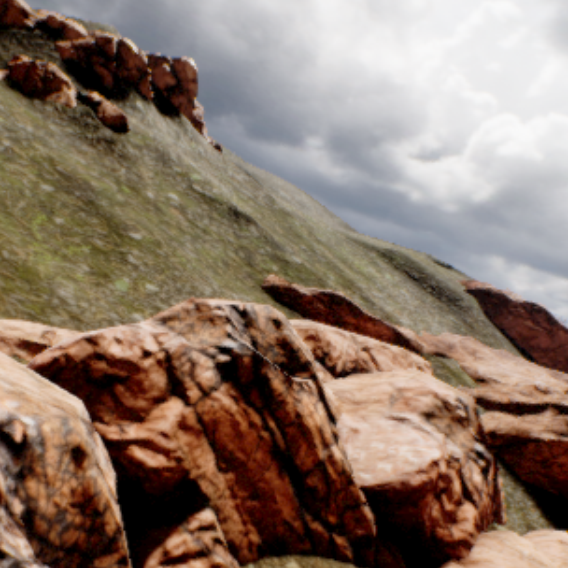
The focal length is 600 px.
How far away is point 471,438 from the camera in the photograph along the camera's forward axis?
35.5m

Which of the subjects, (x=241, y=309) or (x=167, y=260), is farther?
(x=167, y=260)

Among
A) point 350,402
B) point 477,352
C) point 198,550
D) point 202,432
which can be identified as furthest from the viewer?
point 477,352

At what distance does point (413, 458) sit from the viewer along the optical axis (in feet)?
98.0

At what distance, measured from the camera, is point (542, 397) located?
2323 inches

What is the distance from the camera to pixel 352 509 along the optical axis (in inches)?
1060

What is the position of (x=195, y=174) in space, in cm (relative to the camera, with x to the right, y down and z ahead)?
(-992, -1143, 6665)

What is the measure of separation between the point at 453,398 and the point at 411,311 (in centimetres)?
3725

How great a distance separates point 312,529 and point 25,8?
66.8m

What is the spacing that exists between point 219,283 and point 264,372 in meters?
22.0

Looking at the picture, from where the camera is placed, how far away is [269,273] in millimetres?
57355

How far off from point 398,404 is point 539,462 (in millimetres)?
18037

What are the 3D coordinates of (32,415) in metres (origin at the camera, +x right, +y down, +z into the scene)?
(-6.37, 3.36, 14.29)

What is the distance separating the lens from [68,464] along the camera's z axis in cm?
1461

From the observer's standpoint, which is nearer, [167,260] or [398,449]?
[398,449]

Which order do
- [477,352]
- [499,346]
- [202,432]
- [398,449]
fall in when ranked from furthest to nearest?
[499,346] → [477,352] → [398,449] → [202,432]

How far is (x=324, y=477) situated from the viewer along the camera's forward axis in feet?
86.1

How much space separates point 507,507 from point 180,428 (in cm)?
2935

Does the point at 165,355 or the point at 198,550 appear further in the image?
the point at 165,355

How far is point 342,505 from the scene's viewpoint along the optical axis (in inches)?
1044

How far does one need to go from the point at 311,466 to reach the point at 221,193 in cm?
4507

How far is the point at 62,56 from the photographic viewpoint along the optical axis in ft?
217

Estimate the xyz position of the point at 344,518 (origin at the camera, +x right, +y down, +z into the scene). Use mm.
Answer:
(2731, 10775, 26395)
